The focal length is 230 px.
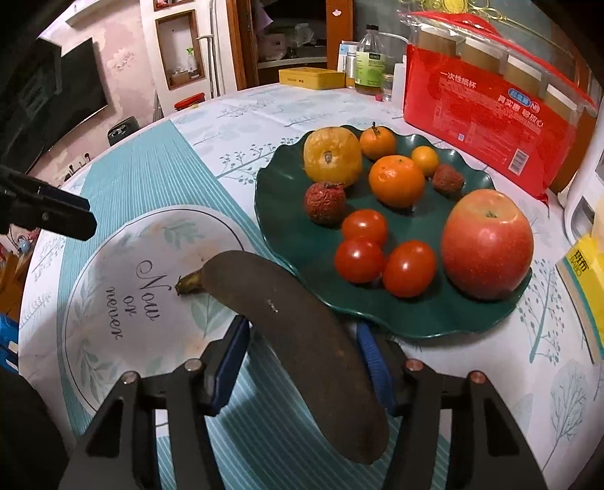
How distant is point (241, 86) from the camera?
1029 mm

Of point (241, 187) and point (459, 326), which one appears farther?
point (241, 187)

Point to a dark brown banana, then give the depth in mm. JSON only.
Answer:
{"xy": [294, 331], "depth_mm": 96}

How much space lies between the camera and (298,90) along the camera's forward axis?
463 millimetres

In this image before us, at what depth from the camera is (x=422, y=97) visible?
255 millimetres

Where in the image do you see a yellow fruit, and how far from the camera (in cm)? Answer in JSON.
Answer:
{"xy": [332, 156], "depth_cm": 16.2}

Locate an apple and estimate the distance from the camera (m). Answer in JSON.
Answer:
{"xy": [487, 245], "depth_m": 0.094}

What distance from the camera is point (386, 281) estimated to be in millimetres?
122

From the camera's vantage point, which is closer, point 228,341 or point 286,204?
point 228,341

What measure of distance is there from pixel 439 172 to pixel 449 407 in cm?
19.6

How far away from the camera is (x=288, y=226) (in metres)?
0.15

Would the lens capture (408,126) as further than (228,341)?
Yes

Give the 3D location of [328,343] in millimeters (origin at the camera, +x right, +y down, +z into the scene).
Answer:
(11, 35, 92)

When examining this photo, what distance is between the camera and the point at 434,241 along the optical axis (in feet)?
0.50

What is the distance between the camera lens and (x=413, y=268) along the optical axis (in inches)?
4.37

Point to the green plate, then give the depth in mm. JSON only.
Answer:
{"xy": [287, 241], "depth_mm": 140}

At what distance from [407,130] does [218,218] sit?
12.38 inches

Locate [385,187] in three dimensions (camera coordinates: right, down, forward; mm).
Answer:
(61, -53, 155)

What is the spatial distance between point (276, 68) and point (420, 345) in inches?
62.32

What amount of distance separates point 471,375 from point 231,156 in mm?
292

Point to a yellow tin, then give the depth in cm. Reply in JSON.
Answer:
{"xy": [311, 78], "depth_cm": 44.8}

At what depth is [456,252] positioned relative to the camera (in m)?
0.11
